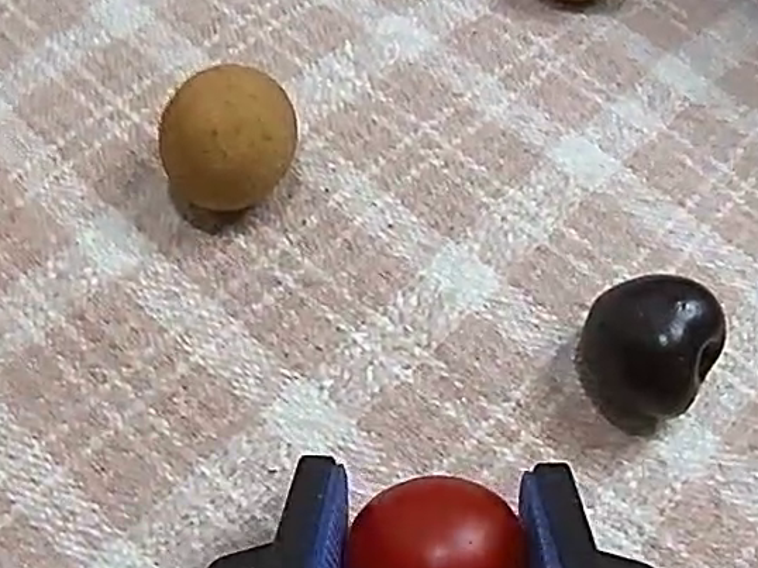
Q1. To start with the leftmost of the two items in the image, which should the arm pick up, the dark cherry located at [653, 348] or the red cherry tomato located at [436, 561]? Format: JSON
A1. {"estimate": "the red cherry tomato"}

Q2. Is it false or true that the dark cherry located at [653, 348] lies on the side of the red cherry tomato located at [436, 561] opposite the right? Format: JSON
A2. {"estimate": "false"}

Q3. If the items were listed from top to bottom as they appear in the image, would the dark cherry located at [653, 348] come after the red cherry tomato located at [436, 561]? Format: JSON
A3. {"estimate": "no"}

